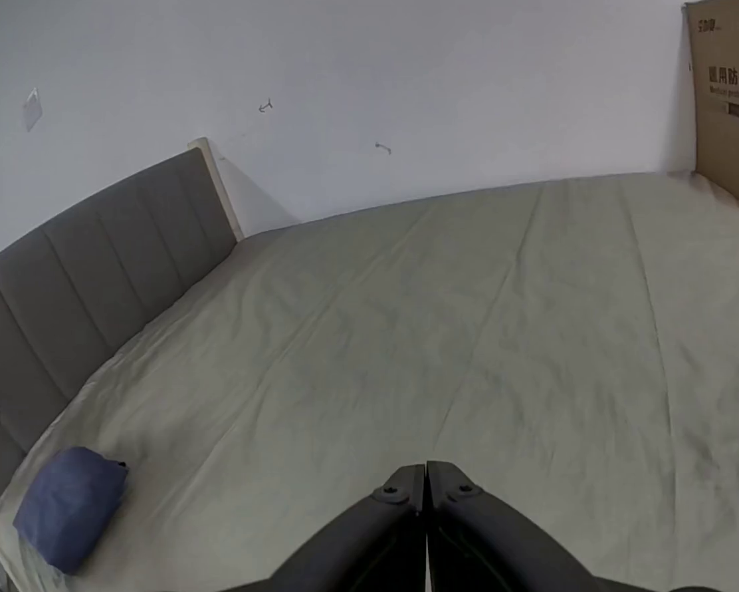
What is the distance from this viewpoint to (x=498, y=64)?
0.841 meters

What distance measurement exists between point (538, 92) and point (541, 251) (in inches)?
21.64

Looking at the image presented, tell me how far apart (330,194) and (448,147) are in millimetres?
400

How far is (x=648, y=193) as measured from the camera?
0.700 metres

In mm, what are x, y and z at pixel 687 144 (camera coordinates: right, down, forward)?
(893, -454, 764)

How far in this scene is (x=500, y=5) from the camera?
2.470ft

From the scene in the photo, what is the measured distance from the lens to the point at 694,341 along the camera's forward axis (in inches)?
12.64

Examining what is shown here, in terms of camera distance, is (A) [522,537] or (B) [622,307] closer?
(A) [522,537]

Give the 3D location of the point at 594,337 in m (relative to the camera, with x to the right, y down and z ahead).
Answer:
(0.265, 0.049, 0.392)

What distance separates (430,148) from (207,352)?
2.588 feet

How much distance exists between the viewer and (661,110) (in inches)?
29.43

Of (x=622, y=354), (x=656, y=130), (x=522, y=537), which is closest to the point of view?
(x=522, y=537)

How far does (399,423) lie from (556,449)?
0.164 m

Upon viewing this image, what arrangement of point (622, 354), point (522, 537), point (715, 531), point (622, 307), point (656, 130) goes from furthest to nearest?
1. point (656, 130)
2. point (622, 307)
3. point (622, 354)
4. point (715, 531)
5. point (522, 537)

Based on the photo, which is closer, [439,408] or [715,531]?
[715,531]

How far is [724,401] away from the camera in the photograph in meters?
0.246

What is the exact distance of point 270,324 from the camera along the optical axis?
666 millimetres

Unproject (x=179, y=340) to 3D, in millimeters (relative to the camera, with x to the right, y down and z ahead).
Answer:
(-403, 89, 737)

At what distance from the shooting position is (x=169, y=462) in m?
0.428

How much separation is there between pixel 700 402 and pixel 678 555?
0.164 m

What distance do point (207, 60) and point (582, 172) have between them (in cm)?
123.1

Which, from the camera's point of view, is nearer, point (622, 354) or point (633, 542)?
point (633, 542)

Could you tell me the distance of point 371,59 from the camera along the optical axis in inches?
36.52
